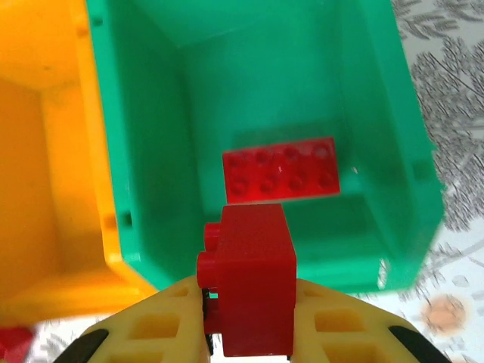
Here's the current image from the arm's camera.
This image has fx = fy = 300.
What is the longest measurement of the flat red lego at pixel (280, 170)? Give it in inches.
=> 2.5
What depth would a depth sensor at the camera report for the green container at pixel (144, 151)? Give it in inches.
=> 5.3
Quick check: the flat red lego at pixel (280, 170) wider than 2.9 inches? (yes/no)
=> No.
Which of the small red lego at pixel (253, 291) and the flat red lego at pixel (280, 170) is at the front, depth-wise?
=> small red lego
